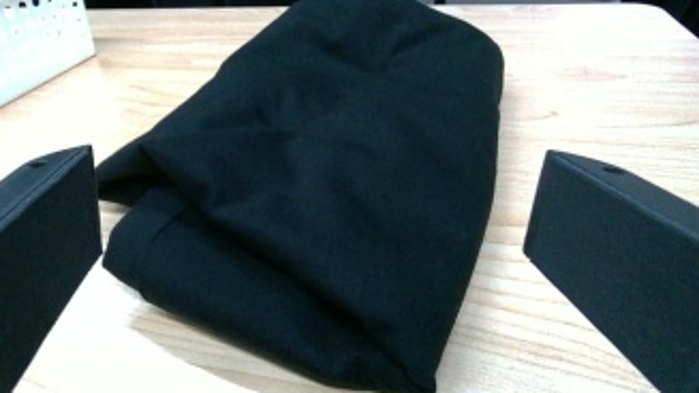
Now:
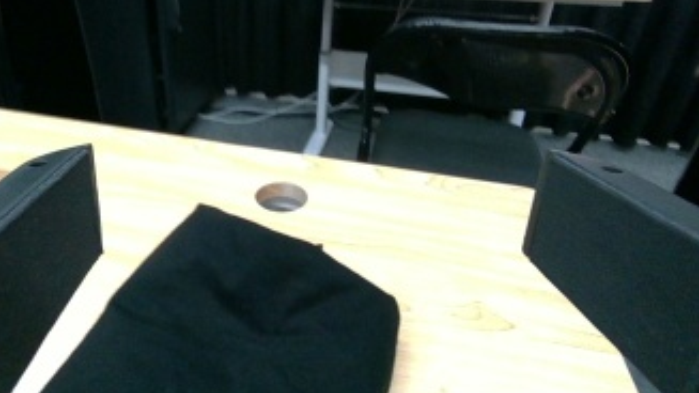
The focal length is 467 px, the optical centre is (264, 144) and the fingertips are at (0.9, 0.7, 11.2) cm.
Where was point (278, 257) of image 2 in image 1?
[381, 7]
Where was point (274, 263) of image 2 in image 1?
[378, 13]
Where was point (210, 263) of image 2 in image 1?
[316, 24]
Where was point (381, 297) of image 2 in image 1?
[482, 36]
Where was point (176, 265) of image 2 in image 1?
[283, 31]
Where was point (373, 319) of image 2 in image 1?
[478, 47]
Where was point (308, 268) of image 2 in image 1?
[411, 13]
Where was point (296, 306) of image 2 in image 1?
[398, 46]
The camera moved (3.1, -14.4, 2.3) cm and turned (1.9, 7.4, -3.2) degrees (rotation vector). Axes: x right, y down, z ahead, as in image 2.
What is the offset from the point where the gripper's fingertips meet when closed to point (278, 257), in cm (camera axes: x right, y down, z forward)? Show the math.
In image 1: (381, 7)
Lens distortion: small
Without the rotation = (381, 7) rotated by (-1.9, -7.4, 3.2) degrees = (325, 32)
Parallax in y = 32 − 257 = -225 px
Pixels from centre = 32 − 144 = -112 px
Depth = (focal length × move down − pixels from centre × move ahead) ÷ parallax = (467 × (-14.4) − (-112) × 2.3) ÷ (-225) = (-6724.8 − (-257.6)) ÷ (-225) = -6467.2 ÷ (-225) = 28.7 cm
Right of the camera = (x − centre x) × depth ÷ focal length = (278 − 264) × 28.7 ÷ 467 = 0.9 cm
Down from the camera = (y − centre y) × depth ÷ focal length = (257 − 144) × 28.7 ÷ 467 = 6.9 cm
Offset = (right, down, depth) − fingertips = (0.9, 6.9, 28.7) − (0.9, 0.7, 11.2) = (0.0, 6.2, 17.5) cm
Between the fingers? no
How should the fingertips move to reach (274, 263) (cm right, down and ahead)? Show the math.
In image 1: (378, 13)
Lens distortion: small
Without the rotation = (378, 13) rotated by (-1.9, -7.4, 3.2) degrees = (321, 37)
Parallax in y = 37 − 263 = -226 px
Pixels from centre = 37 − 144 = -107 px
Depth = (focal length × move down − pixels from centre × move ahead) ÷ parallax = (467 × (-14.4) − (-107) × 2.3) ÷ (-226) = (-6724.8 − (-246.1)) ÷ (-226) = -6478.7 ÷ (-226) = 28.7 cm
Right of the camera = (x − centre x) × depth ÷ focal length = (274 − 264) × 28.7 ÷ 467 = 0.6 cm
Down from the camera = (y − centre y) × depth ÷ focal length = (263 − 144) × 28.7 ÷ 467 = 7.3 cm
Offset = (right, down, depth) − fingertips = (0.6, 7.3, 28.7) − (0.9, 0.7, 11.2) = (-0.3, 6.6, 17.5) cm
Between the fingers? no
